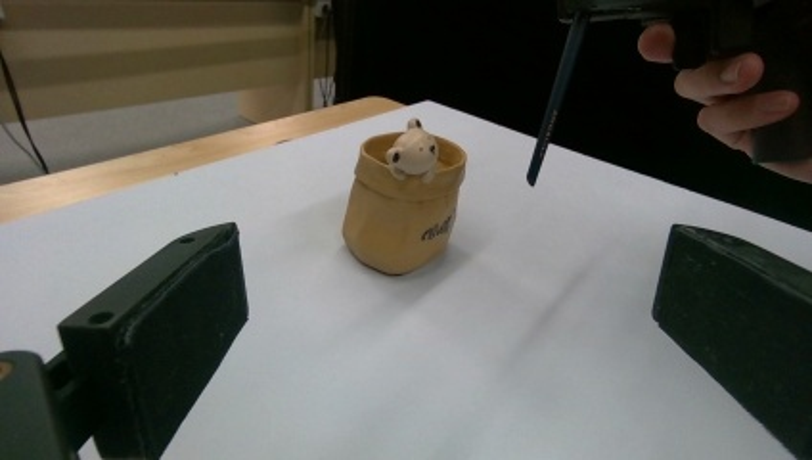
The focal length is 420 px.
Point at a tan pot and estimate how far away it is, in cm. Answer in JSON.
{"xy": [401, 211], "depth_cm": 26.4}
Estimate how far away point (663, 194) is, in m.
0.46
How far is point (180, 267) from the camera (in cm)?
7.0
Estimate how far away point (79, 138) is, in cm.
183.5
